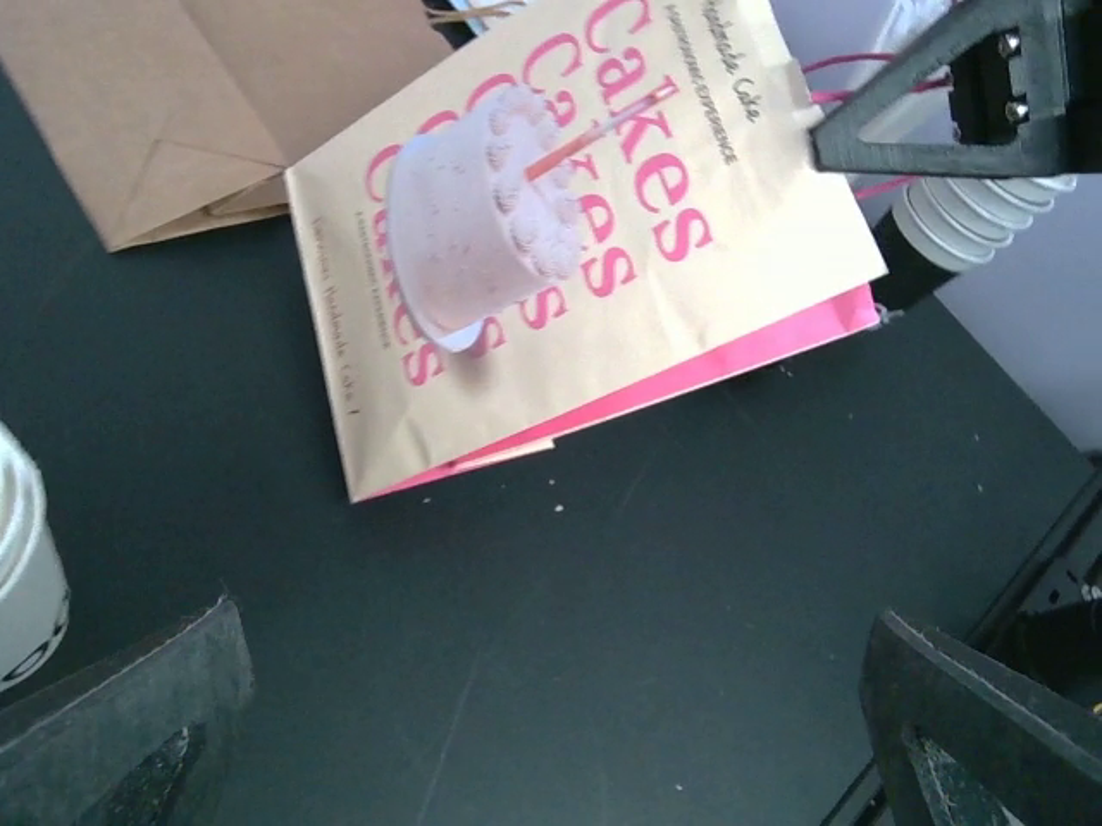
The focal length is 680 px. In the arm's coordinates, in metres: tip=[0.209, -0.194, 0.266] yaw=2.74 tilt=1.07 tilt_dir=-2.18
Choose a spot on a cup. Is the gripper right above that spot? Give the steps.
Cup: at (31, 575)
Where the gripper would land: (352, 791)
Offset right in the image ≈ -0.121 m
Offset up in the image ≈ 0.050 m
Image right, in the arm's axes = (cos(yaw), sin(yaw)) = (cos(2.74), sin(2.74)) = (-0.920, 0.391)
Image up, in the arm's axes = (-sin(yaw), cos(yaw)) = (-0.391, -0.920)
Move = offset right × image right + offset up × image up = -0.121 × (-0.920, 0.391) + 0.050 × (-0.391, -0.920) = (0.092, -0.093) m
Goal = tip + move = (0.209, -0.194) + (0.092, -0.093) = (0.301, -0.287) m
Distance to move = √(0.092² + (-0.093)²) = 0.131 m
Lined up (within 0.02 m)? 0.131 ≥ 0.02, so no
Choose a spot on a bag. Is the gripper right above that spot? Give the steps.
Bag: at (720, 236)
Where the gripper would land: (352, 791)
Offset right in the image ≈ 0.088 m
Offset up in the image ≈ 0.183 m
Image right, in the arm's axes = (cos(yaw), sin(yaw)) = (cos(2.74), sin(2.74)) = (-0.920, 0.391)
Image up, in the arm's axes = (-sin(yaw), cos(yaw)) = (-0.391, -0.920)
Move = offset right × image right + offset up × image up = 0.088 × (-0.920, 0.391) + 0.183 × (-0.391, -0.920) = (-0.153, -0.134) m
Goal = tip + move = (0.209, -0.194) + (-0.153, -0.134) = (0.056, -0.328) m
Distance to move = √((-0.153)² + (-0.134)²) = 0.203 m
Lined up (within 0.02 m)? 0.203 ≥ 0.02, so no
